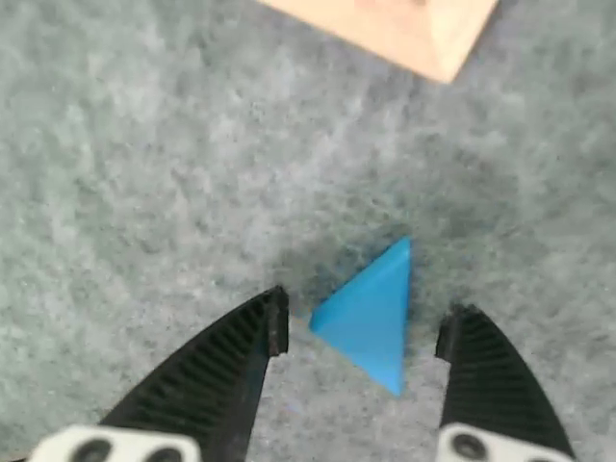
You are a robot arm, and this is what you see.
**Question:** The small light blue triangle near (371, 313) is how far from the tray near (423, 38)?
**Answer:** around 71 mm

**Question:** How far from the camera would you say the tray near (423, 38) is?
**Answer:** around 85 mm

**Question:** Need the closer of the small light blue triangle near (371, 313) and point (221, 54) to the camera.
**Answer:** point (221, 54)

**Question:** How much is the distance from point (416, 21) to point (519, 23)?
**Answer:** around 23 mm

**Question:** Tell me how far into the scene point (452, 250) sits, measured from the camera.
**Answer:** around 115 mm

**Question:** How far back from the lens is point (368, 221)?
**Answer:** around 113 mm

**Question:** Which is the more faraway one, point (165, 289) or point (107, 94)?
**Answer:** point (165, 289)

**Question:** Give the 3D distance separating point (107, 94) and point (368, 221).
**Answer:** around 69 mm

